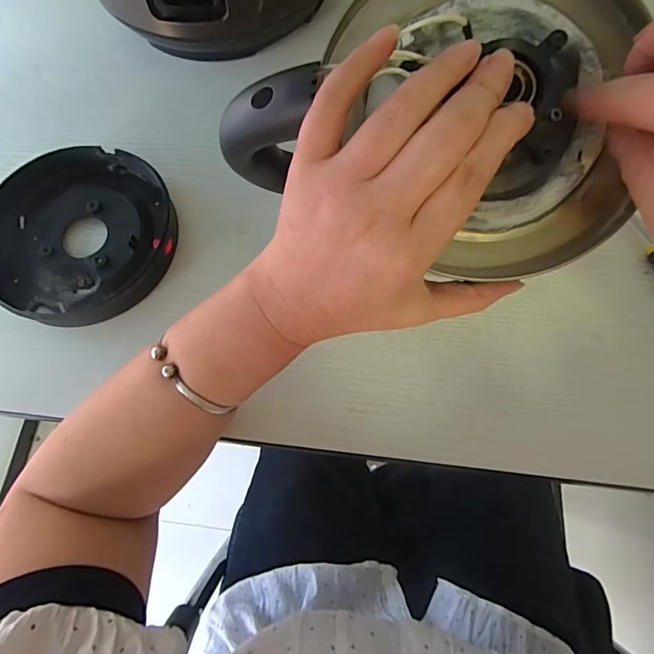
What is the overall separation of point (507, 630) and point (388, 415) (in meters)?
0.31

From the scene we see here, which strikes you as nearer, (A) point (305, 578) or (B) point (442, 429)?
(B) point (442, 429)

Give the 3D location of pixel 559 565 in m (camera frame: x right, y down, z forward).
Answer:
(0.252, 0.258, 0.510)

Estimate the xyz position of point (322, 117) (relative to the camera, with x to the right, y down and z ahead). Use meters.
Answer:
(-0.002, -0.082, 0.161)

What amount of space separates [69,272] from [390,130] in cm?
29.2

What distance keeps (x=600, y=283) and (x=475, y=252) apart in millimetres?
193

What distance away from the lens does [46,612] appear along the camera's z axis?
20.1 cm

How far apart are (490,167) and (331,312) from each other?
8.8 centimetres

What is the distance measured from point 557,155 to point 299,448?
0.23 m

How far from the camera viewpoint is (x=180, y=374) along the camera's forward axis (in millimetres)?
229

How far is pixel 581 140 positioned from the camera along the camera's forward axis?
19.3 cm

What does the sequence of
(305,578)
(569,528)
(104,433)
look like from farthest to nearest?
(569,528) > (305,578) > (104,433)

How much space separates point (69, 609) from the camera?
209mm

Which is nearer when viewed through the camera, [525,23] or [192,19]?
[525,23]

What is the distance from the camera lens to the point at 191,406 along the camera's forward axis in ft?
0.77

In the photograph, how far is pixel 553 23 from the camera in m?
0.19

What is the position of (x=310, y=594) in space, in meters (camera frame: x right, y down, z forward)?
(-0.020, 0.277, 0.472)

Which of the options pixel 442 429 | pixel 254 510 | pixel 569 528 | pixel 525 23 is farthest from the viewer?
pixel 569 528

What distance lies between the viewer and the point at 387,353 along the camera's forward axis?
327mm

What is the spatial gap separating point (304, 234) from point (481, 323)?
20.3 cm

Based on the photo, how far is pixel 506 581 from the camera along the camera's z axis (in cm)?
49.3

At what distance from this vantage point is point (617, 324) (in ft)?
1.11
